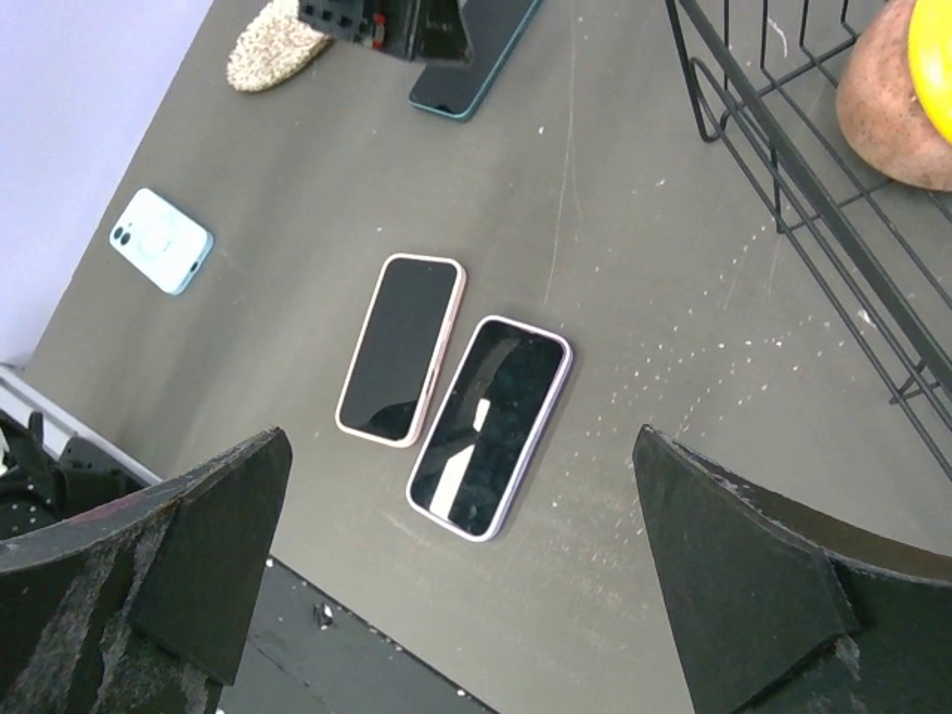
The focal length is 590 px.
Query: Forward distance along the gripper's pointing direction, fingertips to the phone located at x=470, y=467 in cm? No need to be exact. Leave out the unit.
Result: 12
